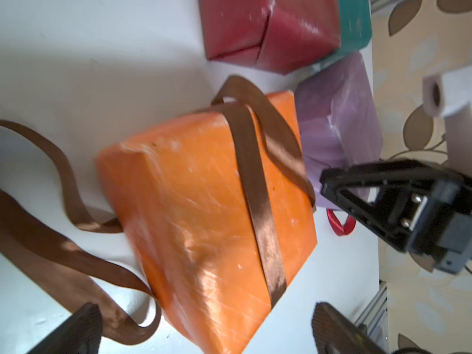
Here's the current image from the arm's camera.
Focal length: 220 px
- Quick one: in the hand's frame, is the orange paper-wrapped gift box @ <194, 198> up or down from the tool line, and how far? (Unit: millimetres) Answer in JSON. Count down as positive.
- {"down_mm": -37}
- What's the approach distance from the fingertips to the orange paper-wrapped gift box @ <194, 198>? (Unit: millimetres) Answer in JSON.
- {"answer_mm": 31}
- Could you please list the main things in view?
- Wrapped boxes, brown ribbon, black mechanical device
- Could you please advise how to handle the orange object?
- Gently, without tearing the paper
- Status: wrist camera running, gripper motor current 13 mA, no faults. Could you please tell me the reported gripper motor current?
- 13 mA
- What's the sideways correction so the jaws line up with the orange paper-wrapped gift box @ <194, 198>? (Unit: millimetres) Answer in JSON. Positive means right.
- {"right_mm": -7}
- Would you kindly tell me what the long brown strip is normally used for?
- It is normally used for tying and decorating gifts.
